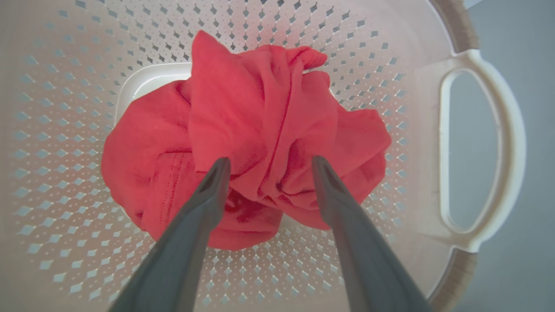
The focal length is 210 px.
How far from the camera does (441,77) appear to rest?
141 millimetres

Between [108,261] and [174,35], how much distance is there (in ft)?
0.66

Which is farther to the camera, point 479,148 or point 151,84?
point 479,148

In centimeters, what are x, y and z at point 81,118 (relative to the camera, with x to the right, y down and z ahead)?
(-16.5, -2.7, 17.5)

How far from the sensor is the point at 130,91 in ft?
0.74

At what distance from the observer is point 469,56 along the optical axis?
12.5 centimetres

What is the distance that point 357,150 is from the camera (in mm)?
154

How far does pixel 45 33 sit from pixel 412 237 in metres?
0.29

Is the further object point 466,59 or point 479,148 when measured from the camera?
point 479,148

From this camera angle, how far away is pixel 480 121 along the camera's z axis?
0.30m

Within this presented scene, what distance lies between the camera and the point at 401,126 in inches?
6.92

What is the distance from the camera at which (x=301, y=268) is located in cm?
18.4

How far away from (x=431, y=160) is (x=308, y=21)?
0.464 ft

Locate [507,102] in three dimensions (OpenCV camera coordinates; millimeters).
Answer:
(126, -26, 110)

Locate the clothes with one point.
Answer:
(260,108)

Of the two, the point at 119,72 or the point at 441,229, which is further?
the point at 119,72

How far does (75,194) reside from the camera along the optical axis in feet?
0.56

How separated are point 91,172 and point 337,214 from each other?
0.22 meters
